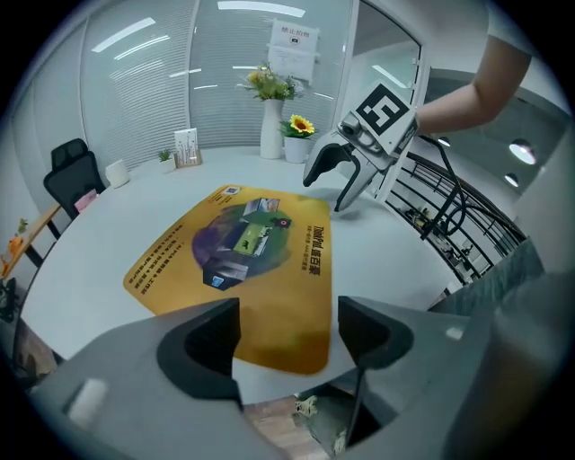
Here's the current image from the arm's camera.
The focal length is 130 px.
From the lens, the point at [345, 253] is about 17.8cm away.
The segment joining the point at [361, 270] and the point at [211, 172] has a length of 46.3cm.
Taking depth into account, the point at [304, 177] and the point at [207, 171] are 33.6cm apart.
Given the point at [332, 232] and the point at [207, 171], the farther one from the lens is the point at [207, 171].
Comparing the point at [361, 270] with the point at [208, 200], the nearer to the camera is the point at [361, 270].
